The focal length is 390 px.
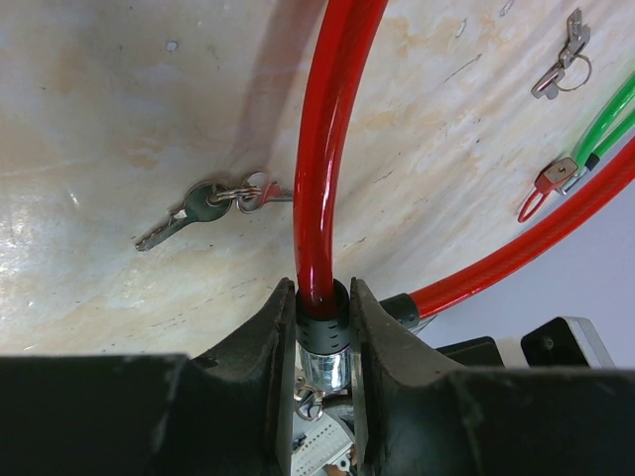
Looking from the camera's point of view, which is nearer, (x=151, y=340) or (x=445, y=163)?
(x=151, y=340)

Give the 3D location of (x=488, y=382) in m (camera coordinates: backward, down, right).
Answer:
(-0.034, 0.013, 0.015)

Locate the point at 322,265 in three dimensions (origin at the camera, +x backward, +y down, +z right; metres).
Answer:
(-0.125, 0.009, 0.000)

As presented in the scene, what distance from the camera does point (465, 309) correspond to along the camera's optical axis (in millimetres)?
772

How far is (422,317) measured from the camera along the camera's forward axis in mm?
173

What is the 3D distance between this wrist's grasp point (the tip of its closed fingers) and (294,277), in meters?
0.060

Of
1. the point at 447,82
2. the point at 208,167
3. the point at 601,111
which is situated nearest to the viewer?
the point at 208,167

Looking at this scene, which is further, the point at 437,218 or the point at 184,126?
the point at 437,218

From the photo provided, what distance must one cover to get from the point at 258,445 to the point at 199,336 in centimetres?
13.2

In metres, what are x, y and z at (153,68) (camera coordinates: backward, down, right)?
(-0.080, -0.035, -0.035)

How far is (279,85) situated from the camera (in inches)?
4.08

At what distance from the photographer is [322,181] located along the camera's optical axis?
0.107 metres

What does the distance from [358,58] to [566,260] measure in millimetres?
723

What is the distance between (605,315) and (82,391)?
0.795 m

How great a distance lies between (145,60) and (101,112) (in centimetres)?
1.4

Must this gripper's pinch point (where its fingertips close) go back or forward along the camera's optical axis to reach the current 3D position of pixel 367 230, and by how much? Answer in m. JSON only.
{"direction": "forward", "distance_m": 0.073}

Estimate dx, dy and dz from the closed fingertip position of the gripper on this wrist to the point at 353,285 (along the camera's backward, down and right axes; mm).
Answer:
(10, -2, 10)

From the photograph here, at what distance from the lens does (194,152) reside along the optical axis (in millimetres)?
103

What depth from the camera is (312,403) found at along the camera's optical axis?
522mm

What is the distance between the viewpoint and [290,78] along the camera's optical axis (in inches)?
4.10

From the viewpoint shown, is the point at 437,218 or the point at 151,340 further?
the point at 437,218

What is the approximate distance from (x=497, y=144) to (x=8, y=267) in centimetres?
25.5

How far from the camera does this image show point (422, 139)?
7.03 inches

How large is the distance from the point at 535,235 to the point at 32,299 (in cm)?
20.4

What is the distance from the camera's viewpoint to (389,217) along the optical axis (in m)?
0.229

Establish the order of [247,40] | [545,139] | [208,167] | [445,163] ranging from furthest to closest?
[545,139] > [445,163] > [208,167] > [247,40]

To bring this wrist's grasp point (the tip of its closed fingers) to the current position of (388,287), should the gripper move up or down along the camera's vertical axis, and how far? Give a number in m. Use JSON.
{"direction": "down", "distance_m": 0.026}
